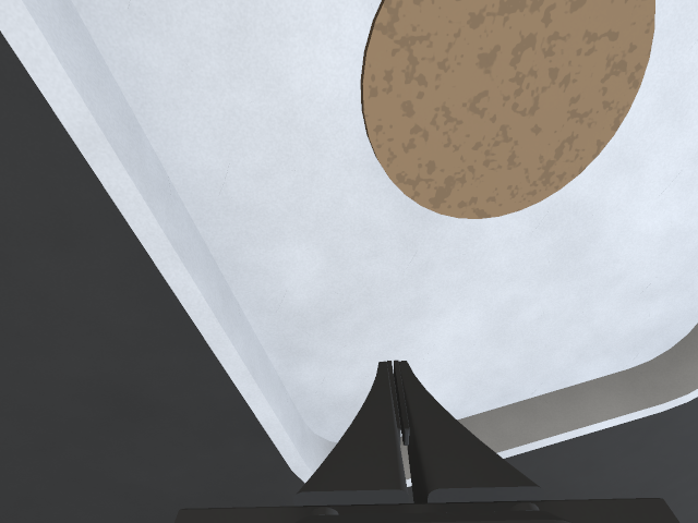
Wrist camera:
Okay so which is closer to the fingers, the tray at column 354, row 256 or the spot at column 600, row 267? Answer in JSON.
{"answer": "tray"}

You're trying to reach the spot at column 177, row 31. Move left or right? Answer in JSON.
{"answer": "left"}

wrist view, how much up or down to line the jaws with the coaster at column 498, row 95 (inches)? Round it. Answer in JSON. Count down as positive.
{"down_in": -3}

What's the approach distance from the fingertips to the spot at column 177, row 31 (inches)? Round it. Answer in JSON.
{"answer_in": 1}

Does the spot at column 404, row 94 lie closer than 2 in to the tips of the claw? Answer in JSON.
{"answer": false}

